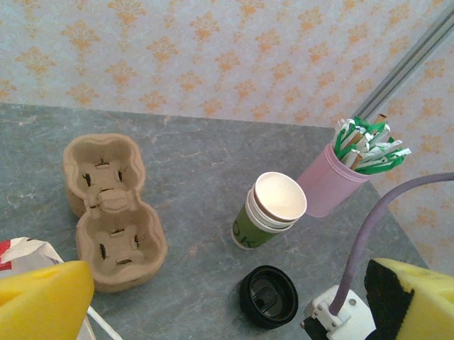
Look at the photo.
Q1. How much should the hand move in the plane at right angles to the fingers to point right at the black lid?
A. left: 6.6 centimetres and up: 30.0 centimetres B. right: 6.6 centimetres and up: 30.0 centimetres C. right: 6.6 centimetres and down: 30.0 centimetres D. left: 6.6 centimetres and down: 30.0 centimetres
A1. C

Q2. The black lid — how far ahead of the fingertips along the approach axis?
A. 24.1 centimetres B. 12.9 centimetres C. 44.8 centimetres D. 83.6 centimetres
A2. A

